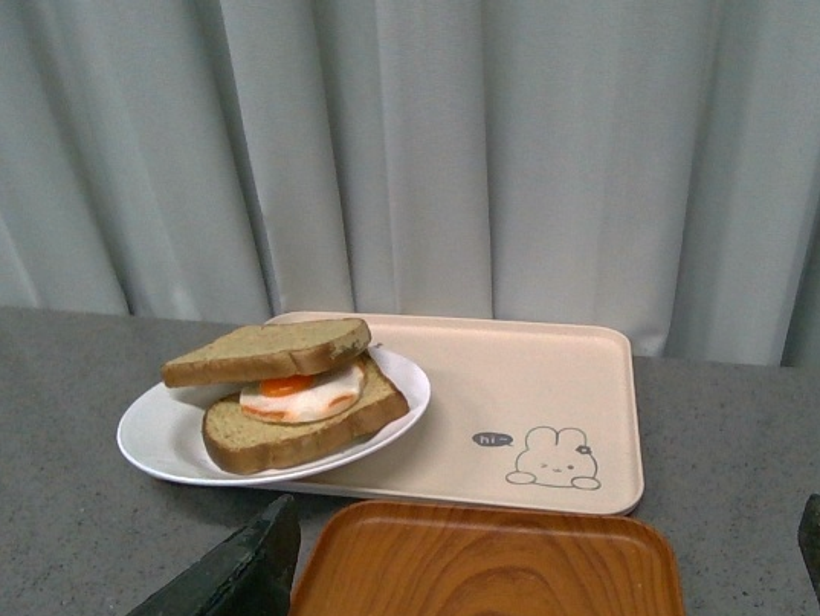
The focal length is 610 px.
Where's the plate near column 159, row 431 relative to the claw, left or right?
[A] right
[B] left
B
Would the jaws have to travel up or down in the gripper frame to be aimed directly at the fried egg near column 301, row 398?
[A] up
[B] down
B
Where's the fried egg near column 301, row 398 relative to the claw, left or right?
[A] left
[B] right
A
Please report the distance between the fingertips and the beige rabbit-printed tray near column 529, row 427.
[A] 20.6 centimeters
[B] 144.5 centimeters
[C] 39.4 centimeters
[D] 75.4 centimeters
C
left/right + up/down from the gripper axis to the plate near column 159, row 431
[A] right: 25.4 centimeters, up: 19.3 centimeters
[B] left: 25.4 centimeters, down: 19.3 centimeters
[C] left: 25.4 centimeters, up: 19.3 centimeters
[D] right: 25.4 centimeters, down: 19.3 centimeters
B
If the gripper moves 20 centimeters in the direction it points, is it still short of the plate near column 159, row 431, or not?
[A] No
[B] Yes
B
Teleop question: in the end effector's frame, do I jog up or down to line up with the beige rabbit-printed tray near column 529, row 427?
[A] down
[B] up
A
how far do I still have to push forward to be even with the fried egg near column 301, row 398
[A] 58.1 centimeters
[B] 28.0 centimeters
B
